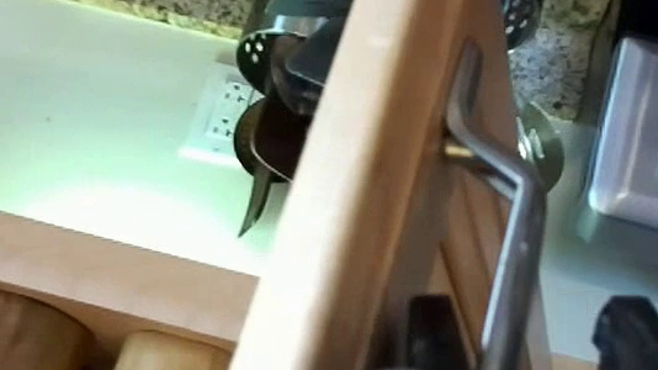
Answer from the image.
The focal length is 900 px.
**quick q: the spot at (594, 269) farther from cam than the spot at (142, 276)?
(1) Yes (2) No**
1

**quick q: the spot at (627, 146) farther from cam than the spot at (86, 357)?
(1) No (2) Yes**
2

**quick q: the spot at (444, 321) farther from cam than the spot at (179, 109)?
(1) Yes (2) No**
2

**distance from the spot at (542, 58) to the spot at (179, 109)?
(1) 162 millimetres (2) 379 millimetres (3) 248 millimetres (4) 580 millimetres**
2

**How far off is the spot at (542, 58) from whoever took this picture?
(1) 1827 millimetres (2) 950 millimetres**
2

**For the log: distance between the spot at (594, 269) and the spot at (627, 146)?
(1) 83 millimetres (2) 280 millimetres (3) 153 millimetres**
3

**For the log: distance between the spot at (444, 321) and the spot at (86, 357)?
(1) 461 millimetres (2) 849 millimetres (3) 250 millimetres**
1

